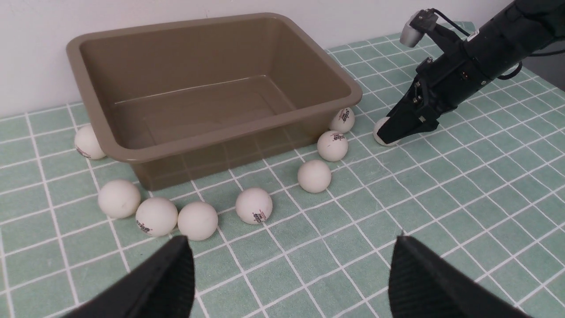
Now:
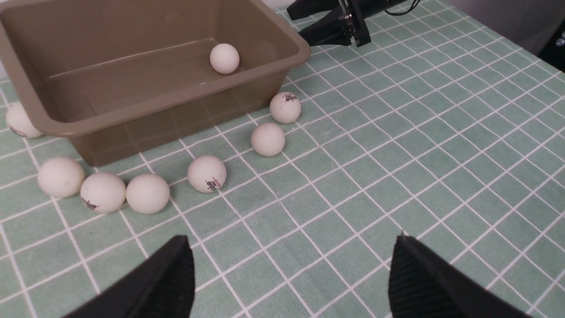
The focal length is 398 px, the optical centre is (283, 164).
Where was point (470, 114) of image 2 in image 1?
[520, 164]
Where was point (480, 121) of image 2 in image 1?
[531, 172]
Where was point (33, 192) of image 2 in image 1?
[91, 211]
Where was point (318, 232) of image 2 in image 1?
[360, 274]
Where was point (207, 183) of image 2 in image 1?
[254, 215]
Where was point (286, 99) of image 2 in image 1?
[334, 137]
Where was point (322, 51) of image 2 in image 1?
[370, 93]
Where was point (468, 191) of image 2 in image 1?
[516, 244]
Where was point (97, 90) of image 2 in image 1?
[157, 118]
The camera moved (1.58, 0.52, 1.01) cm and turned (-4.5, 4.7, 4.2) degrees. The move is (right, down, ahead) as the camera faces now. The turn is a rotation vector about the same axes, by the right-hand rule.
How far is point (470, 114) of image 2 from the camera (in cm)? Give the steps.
Match in image 1: (520, 164)
Lens distortion: small
Corrected for the turn = (520, 164) rotated by (4.5, -4.7, -4.2) degrees = (477, 118)
Shift in x = 477 - 470 = 7 px, too small to triangulate
Depth ≈ 60.3 cm
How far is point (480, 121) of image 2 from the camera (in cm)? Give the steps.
Match in image 1: (531, 172)
Lens distortion: small
Corrected for the turn = (531, 172) rotated by (4.5, -4.7, -4.2) degrees = (487, 125)
Shift in x = 487 - 480 = 7 px, too small to triangulate
Depth ≈ 59.7 cm
